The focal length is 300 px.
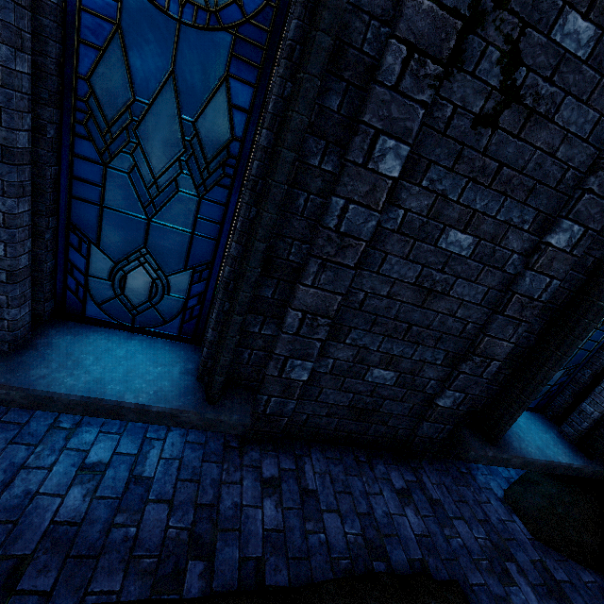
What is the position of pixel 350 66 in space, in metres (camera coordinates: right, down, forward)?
(0.31, -1.51, 1.93)

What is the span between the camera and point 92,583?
1.87m

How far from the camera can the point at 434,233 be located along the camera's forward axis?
99.8 inches

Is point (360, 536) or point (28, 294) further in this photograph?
point (360, 536)

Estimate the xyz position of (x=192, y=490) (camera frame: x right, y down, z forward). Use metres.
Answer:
(-0.93, 1.59, 2.55)

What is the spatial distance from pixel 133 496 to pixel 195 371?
3.44 feet

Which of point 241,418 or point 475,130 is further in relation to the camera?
point 241,418

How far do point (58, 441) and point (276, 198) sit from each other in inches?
106

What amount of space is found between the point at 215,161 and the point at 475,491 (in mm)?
4587

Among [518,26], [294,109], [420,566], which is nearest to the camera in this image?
[294,109]

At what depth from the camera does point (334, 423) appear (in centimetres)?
338

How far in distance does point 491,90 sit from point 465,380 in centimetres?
266

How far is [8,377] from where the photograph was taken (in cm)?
221

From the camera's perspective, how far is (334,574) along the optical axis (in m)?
2.37

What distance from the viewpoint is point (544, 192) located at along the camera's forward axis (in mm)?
2520

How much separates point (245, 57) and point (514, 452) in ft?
15.8

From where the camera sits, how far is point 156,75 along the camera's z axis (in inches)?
83.5

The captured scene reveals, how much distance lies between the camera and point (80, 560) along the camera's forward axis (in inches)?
76.7

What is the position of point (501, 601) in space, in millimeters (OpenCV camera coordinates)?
(1736, 2606, 2627)

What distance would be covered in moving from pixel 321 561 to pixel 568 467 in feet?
11.5

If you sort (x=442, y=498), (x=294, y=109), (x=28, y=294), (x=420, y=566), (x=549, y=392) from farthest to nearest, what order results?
(x=549, y=392), (x=442, y=498), (x=420, y=566), (x=28, y=294), (x=294, y=109)

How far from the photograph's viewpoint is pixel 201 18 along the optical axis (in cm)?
202

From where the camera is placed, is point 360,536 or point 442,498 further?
point 442,498
